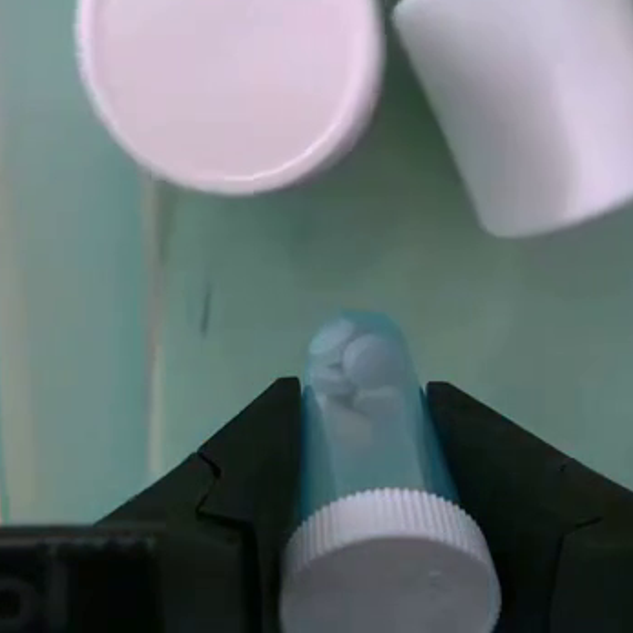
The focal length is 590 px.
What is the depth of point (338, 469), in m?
0.078
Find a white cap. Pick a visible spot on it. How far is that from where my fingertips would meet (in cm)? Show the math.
Where the fingertips would meet: pixel (371, 414), depth ≈ 11.0 cm
White cap: pixel (387, 557), depth ≈ 6.5 cm
Forward = object depth − fingertip depth = 6.5 − 11.0 = -4.5 cm
Right of the fingertips ≈ -0.2 cm
Down from the fingertips ≈ 0.8 cm
Total distance = √(forward² + right² + down²) = √((-4.5)² + (-0.2)² + 0.8²) = 4.6 cm
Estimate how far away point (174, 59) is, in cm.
6.7
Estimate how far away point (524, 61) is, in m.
0.097
